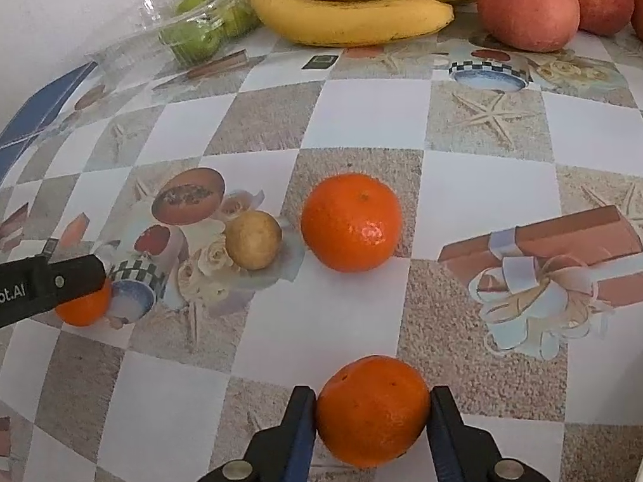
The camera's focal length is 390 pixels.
**Question:** Pulled directly away from the camera, would the smooth orange mandarin at 373,411 lead the way ahead of the small brown round fruit at 253,241?
**Answer:** No

**Question:** If the small brown round fruit at 253,241 were pushed toward the left edge of the photo, would it get horizontally farther from the smooth orange mandarin at 373,411?
**Answer:** Yes

**Question:** If you convert top-origin pixel y to y-up coordinates using y' = height - y, which has the smaller y', the smooth orange mandarin at 373,411 or the small brown round fruit at 253,241?
**Answer:** The smooth orange mandarin

**Question:** Sweeping upward from the bottom border of the picture, would the small brown round fruit at 253,241 be reached after the smooth orange mandarin at 373,411?
**Answer:** Yes

**Question:** Suppose I rotate this shot 90° clockwise to make it portrait. Will the small brown round fruit at 253,241 sit lower or higher in the frame than the smooth orange mandarin at 373,411?
**Answer:** Higher

